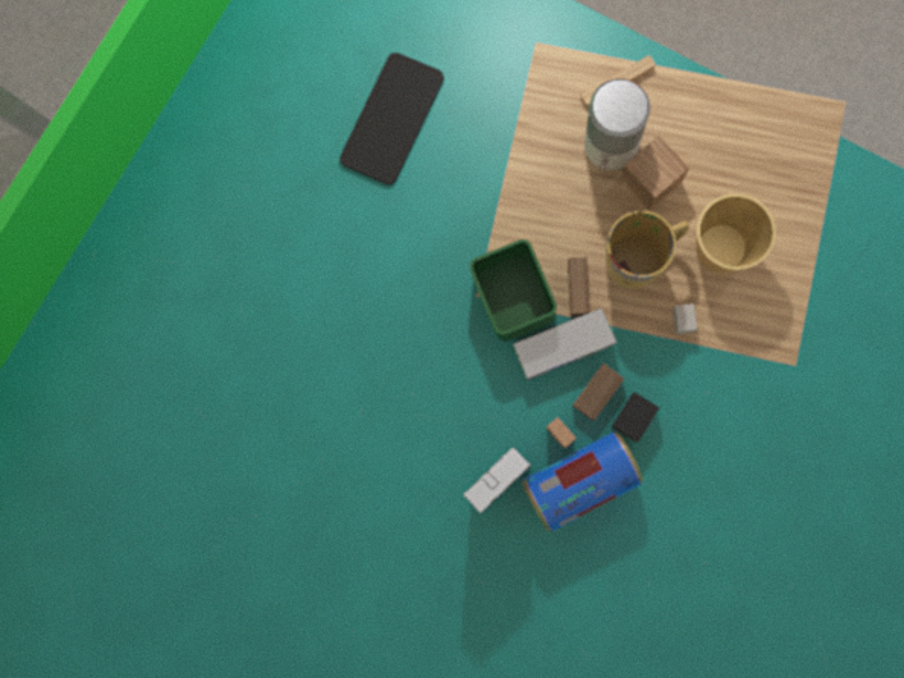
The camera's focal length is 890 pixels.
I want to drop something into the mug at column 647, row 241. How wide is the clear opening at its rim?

About 7.0cm.

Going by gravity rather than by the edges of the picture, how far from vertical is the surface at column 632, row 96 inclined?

About 89°.

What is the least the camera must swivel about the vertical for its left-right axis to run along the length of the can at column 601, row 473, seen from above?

About 27°.

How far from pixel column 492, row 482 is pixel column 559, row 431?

About 10.6cm.

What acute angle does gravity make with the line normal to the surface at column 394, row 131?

About 0°.

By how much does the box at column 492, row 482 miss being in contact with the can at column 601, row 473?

About 0.7cm.

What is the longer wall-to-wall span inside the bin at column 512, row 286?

About 8.7cm.

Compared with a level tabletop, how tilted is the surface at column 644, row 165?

About 0°.

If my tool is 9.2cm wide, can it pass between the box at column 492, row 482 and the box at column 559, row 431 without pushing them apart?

No.

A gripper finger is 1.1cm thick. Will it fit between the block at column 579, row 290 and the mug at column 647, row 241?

Yes.

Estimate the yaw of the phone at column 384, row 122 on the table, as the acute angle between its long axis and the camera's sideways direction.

About 65°.

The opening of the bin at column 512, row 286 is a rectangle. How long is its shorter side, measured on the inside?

About 6.9cm.

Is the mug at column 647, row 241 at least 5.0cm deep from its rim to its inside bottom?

Yes.

